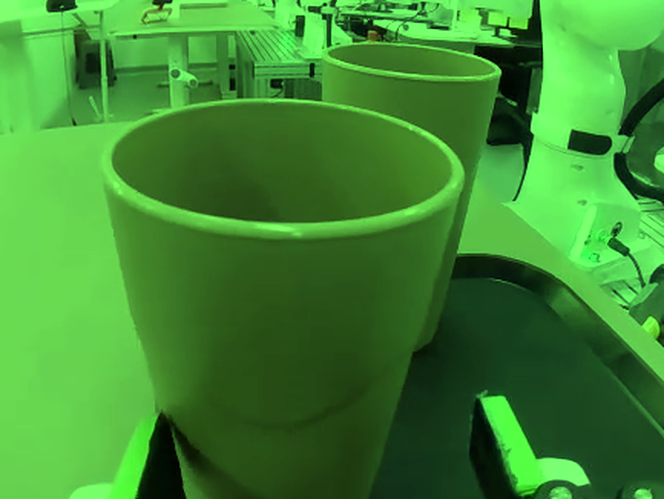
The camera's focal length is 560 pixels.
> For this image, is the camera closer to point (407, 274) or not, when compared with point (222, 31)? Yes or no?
Yes.
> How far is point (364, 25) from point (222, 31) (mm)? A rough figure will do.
Roughly 766 mm.
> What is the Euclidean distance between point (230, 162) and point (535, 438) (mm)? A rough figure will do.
Roughly 199 mm.
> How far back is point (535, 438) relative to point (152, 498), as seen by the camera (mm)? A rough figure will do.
Roughly 153 mm.
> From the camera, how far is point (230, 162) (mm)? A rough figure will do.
Roughly 165 mm.
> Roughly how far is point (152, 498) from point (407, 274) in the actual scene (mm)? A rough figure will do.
Roughly 69 mm.
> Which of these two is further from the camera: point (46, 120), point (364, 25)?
Point (46, 120).
